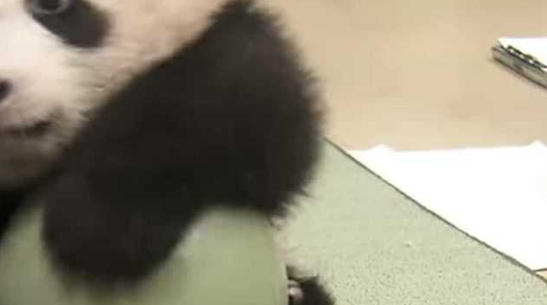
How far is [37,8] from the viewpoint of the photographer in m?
0.85

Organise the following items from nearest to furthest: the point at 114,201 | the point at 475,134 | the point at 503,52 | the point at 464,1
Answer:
the point at 114,201 → the point at 475,134 → the point at 503,52 → the point at 464,1

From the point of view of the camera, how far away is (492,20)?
2.94 meters

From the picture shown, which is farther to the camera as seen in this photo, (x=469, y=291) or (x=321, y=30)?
(x=321, y=30)

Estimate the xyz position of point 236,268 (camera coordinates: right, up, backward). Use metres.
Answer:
(-0.03, -0.08, -0.83)

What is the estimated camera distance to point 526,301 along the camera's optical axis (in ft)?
4.62

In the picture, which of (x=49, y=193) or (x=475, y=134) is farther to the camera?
(x=475, y=134)

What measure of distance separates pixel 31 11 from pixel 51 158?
0.11 m

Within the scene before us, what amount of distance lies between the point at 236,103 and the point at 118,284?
0.15m

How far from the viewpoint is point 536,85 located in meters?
2.39

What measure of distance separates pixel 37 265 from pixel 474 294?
0.73 meters

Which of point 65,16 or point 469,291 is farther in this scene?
point 469,291

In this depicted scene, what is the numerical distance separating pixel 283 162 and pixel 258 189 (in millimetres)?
26

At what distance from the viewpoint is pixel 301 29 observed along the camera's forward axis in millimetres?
2740

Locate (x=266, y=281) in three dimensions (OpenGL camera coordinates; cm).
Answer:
(-1, -9, -86)

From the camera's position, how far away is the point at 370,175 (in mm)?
1838

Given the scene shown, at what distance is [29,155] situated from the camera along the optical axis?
2.72ft

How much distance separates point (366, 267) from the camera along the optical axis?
1494 mm

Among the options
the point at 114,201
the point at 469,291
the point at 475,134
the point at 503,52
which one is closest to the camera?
the point at 114,201

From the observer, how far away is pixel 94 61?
0.86 m

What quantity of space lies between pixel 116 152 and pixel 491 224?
955 mm

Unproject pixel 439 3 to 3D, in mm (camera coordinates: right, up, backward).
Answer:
(418, 379, -3139)

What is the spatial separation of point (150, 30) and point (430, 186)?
0.98 meters
